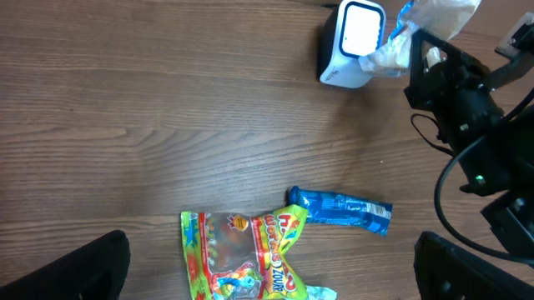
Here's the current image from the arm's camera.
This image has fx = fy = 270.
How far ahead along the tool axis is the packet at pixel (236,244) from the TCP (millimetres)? Roughly 200 mm
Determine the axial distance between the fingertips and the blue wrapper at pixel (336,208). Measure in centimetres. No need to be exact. Roughly 27 cm
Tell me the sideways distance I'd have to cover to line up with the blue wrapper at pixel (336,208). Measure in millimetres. Right by 106 mm
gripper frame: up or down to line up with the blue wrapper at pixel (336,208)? Down
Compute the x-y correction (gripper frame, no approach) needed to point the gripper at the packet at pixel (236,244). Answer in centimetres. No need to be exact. Left by 4 cm, then down by 20 cm
